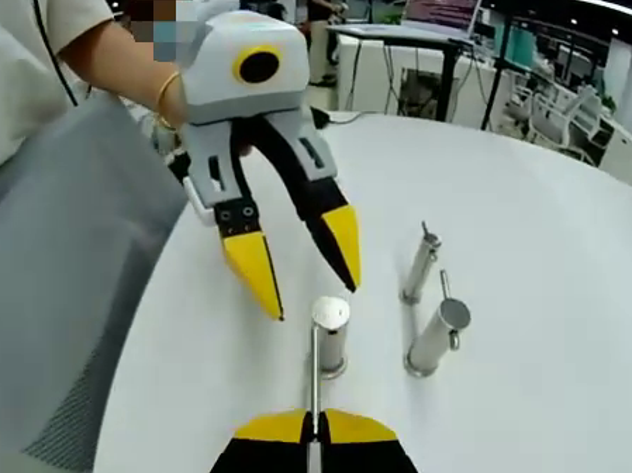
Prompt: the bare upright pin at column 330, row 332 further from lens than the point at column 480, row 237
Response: No.

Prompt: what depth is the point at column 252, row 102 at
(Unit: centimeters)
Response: Approximately 16.9 cm.

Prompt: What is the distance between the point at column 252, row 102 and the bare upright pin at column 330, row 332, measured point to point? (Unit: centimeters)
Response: Somewhere around 14.2 cm.

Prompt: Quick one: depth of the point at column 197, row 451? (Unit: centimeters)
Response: The camera is 13.7 cm from the point at column 197, row 451.

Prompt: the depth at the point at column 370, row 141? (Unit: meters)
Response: Roughly 0.438 m.

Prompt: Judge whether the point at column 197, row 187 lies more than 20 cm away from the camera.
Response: No.

